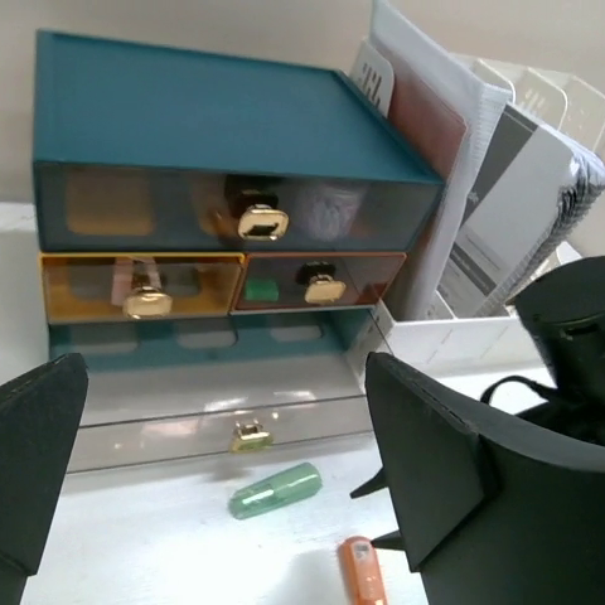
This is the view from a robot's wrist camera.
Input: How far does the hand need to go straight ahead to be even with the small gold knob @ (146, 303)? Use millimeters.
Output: 172
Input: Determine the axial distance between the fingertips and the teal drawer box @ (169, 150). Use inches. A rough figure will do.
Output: 9
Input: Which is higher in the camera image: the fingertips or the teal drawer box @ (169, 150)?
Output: the teal drawer box @ (169, 150)
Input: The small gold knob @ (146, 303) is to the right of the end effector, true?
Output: nope
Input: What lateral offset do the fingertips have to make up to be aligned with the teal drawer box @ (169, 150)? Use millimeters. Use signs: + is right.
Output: -46
